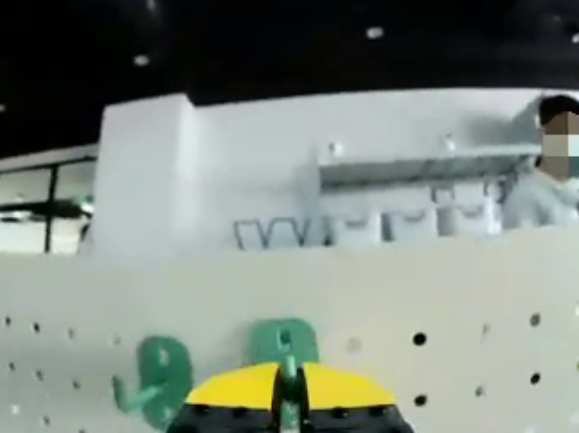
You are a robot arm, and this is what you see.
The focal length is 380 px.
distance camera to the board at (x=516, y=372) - 0.13 m
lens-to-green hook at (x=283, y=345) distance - 0.14 m
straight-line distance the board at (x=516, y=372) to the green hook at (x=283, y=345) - 0.10 m
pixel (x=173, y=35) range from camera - 2.15 m
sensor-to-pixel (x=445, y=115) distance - 2.63 m
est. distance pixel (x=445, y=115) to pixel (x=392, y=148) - 0.50 m
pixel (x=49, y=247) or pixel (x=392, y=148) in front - pixel (x=392, y=148)
